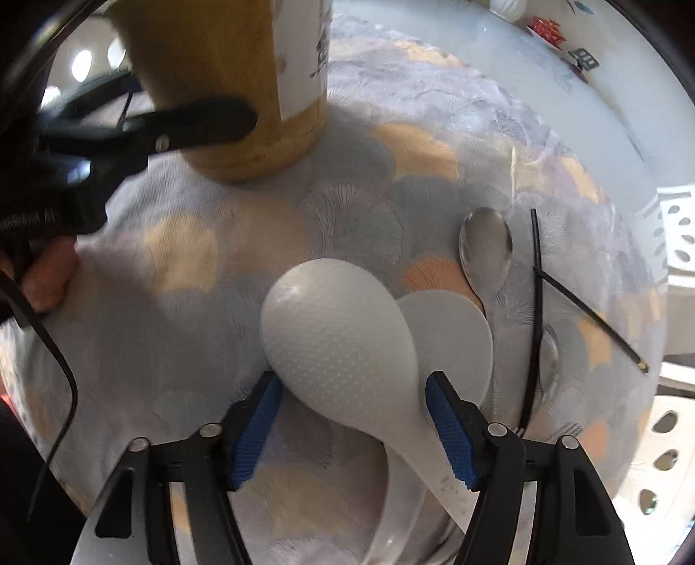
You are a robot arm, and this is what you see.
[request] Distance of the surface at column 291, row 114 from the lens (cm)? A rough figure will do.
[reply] Estimated at 10 cm.
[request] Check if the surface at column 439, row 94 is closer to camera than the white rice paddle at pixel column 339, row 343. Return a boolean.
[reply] false
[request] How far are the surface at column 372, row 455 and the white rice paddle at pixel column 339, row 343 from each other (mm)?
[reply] It comes to 63 mm.
